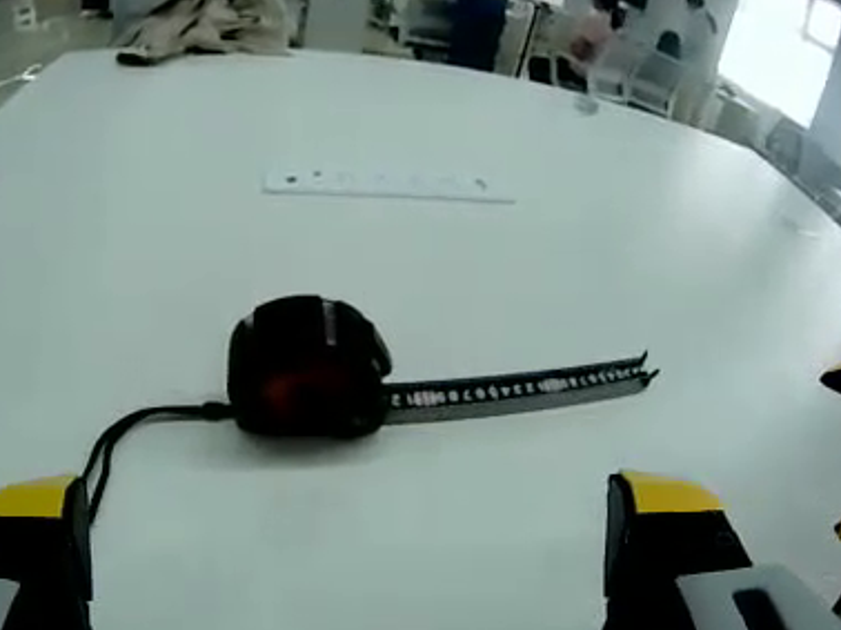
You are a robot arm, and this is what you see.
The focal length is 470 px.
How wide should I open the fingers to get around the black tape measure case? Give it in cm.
8.6
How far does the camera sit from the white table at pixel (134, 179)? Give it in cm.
45.5
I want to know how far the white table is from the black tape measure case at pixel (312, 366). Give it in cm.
34.9
